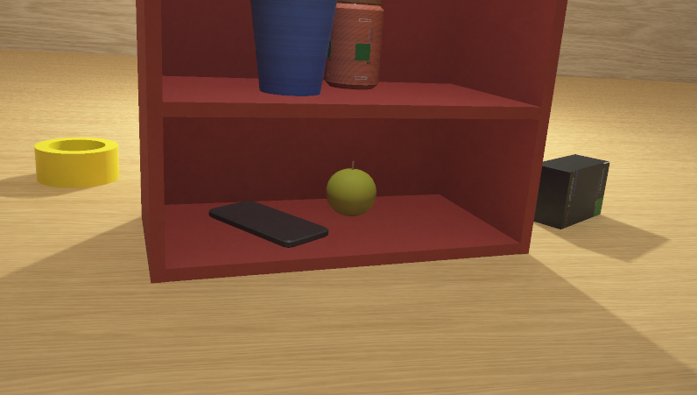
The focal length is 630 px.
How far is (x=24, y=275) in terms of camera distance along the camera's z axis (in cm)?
59.3

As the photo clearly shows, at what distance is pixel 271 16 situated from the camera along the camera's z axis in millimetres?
613

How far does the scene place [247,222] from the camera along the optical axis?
71.4 cm

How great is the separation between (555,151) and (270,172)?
0.755 meters

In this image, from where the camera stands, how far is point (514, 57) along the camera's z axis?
28.63 inches

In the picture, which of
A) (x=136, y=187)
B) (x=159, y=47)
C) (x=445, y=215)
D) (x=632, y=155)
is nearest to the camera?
(x=159, y=47)

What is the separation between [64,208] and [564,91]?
7.291 ft

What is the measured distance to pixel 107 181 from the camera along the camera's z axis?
896 mm

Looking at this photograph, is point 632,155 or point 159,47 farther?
point 632,155

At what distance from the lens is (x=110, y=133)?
48.25 inches

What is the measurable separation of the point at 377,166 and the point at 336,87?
165 millimetres

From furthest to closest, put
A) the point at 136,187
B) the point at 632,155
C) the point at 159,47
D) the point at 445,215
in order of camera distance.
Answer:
1. the point at 632,155
2. the point at 136,187
3. the point at 445,215
4. the point at 159,47

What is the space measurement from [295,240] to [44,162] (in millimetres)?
417

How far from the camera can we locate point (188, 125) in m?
0.763

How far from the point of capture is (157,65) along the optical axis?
54.1cm

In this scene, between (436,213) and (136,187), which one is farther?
(136,187)

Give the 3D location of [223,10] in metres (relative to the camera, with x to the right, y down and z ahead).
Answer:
(-0.146, -0.219, 0.738)

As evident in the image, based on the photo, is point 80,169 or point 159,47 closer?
point 159,47

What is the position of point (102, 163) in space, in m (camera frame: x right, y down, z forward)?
(-0.343, -0.048, 0.883)

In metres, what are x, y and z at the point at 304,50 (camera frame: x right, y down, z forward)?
(-0.044, -0.145, 0.626)

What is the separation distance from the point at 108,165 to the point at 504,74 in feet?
1.811

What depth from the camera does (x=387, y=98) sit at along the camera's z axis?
672 millimetres

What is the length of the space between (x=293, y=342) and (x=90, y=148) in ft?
1.927
